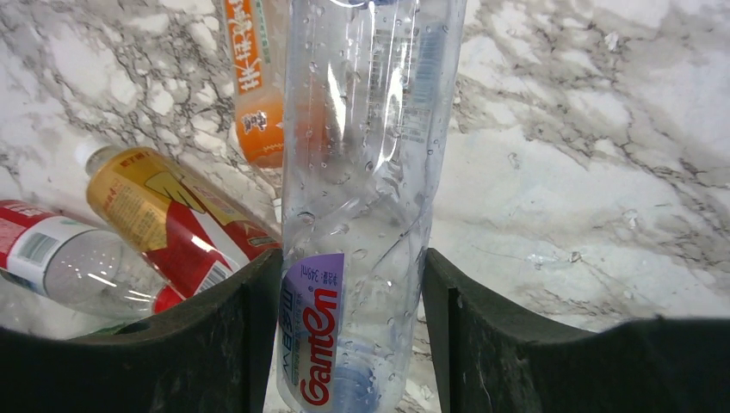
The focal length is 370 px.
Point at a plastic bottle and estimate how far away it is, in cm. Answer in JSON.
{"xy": [67, 260], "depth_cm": 27.9}
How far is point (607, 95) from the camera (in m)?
0.26
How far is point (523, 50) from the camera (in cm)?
26.7
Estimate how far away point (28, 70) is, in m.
0.36
